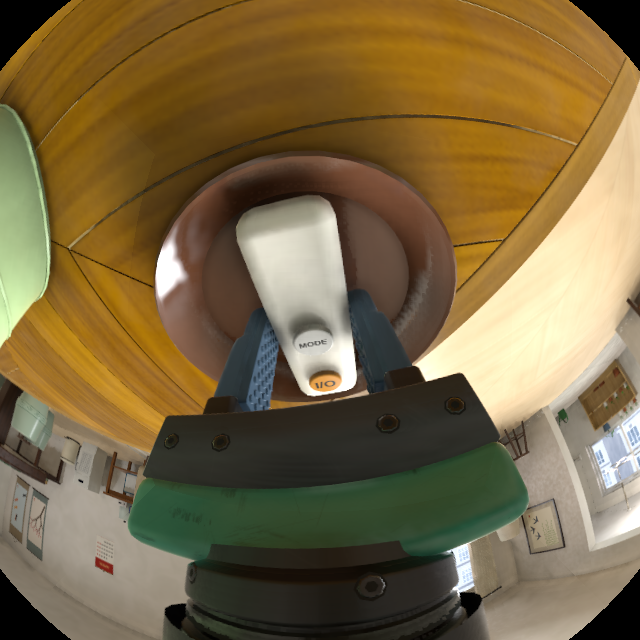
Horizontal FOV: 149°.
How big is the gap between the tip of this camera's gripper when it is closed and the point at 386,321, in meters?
0.045

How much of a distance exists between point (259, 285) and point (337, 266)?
0.030m

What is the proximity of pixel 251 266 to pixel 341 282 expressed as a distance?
3.4cm

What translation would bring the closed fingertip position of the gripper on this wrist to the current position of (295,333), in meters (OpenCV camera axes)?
(-0.006, 0.009, -0.018)

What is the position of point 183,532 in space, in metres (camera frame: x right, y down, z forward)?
(-0.024, 0.037, 0.026)

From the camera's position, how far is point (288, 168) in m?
0.071

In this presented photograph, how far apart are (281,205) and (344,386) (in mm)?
104

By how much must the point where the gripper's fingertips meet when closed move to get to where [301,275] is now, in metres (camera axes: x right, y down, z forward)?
(-0.002, -0.013, -0.035)

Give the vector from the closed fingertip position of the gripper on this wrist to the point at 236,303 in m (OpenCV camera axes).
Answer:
(-0.041, -0.006, 0.006)

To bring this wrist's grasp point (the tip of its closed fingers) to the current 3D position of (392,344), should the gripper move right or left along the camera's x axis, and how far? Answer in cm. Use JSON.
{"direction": "right", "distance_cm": 2.7}

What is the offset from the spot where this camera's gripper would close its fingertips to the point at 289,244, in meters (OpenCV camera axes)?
(-0.006, -0.022, -0.044)

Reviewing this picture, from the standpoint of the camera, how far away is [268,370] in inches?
3.61

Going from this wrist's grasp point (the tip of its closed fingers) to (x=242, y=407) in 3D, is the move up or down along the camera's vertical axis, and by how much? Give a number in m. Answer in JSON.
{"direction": "down", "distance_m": 0.029}

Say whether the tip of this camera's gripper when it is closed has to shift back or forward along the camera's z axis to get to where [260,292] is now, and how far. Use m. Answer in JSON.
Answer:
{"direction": "back", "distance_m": 0.029}

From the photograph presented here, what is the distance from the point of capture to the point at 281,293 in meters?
0.091

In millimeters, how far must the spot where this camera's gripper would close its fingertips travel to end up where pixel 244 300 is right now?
37

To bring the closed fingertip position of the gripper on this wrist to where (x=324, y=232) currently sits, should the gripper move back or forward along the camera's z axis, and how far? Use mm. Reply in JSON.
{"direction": "back", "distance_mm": 45}

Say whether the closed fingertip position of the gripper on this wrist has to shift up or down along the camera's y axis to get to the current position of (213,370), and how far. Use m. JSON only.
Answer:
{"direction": "down", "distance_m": 0.034}

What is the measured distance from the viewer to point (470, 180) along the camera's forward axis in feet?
0.302

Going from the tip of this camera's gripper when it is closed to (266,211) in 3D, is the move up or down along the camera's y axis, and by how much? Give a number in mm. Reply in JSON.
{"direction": "up", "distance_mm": 33}
